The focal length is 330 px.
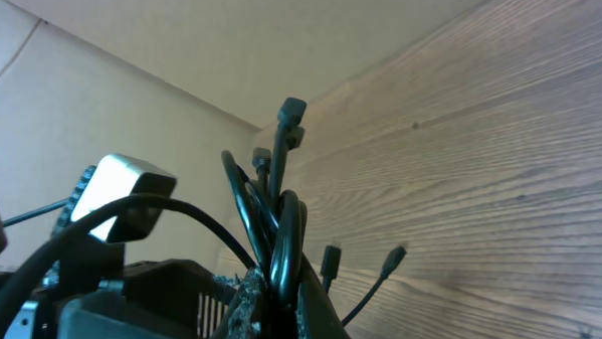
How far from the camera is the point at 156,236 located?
0.890 metres

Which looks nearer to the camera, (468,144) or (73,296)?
(73,296)

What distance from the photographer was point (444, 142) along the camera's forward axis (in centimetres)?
41.8

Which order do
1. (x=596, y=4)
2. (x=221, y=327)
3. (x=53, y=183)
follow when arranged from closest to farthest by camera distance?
1. (x=221, y=327)
2. (x=596, y=4)
3. (x=53, y=183)

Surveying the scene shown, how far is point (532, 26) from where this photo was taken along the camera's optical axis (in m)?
0.373

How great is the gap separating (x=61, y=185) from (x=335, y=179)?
70.3 cm

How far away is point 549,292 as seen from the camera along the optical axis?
0.275m

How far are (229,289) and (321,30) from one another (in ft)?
1.618

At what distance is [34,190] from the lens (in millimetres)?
777

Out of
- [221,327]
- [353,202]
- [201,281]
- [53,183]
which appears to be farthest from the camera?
[53,183]

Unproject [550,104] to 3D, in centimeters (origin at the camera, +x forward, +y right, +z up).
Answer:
(32.7, 24.7, 6.5)

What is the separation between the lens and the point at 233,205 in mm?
1001

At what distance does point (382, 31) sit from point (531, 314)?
1.454ft

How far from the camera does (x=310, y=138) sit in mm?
735

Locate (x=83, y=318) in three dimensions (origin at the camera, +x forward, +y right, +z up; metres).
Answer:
(0.126, -0.086, -0.059)

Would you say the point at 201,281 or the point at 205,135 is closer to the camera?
the point at 201,281

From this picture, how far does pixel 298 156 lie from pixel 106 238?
23.85 inches

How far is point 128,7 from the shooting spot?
0.637m

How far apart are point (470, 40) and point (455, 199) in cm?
22.4

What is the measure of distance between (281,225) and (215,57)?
2.331 feet

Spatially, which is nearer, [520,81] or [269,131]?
[520,81]

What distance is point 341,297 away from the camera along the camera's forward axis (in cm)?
47.5

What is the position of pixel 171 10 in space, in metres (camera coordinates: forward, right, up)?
(0.617, -0.251, 0.308)
